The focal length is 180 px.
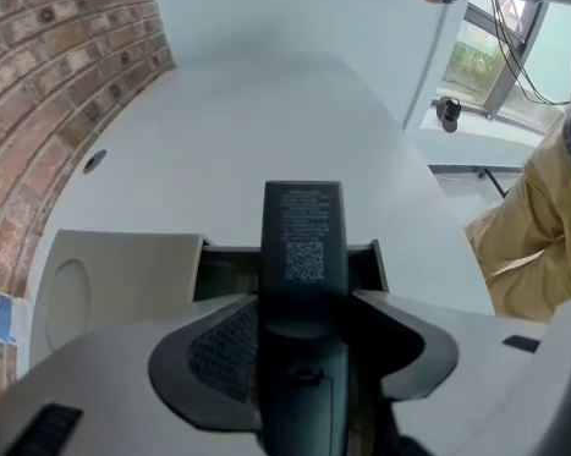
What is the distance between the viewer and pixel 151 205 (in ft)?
0.641

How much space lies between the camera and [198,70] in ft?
1.410

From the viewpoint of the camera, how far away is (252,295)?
10.6 centimetres

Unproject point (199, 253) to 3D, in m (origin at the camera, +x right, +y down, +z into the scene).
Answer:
(-0.052, 0.016, 0.109)

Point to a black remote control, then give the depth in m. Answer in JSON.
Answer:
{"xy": [303, 251], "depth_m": 0.102}

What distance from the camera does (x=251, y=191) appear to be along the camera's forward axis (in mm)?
193

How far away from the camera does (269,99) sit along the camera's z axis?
29.1cm

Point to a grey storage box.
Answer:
[115,275]

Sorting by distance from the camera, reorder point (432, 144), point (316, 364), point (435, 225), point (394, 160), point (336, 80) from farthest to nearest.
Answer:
point (432, 144) → point (336, 80) → point (394, 160) → point (435, 225) → point (316, 364)

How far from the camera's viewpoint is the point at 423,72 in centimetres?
53.8

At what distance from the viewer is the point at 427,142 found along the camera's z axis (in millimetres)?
877

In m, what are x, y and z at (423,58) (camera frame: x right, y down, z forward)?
(0.602, -0.756, 0.480)

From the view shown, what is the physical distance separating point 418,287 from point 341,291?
91mm

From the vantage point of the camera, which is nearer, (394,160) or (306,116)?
(394,160)

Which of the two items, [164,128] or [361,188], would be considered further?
[164,128]

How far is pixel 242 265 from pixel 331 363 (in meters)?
0.085

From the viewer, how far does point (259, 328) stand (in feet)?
0.342

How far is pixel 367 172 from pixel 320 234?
13.7 cm

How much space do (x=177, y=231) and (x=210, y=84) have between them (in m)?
0.388
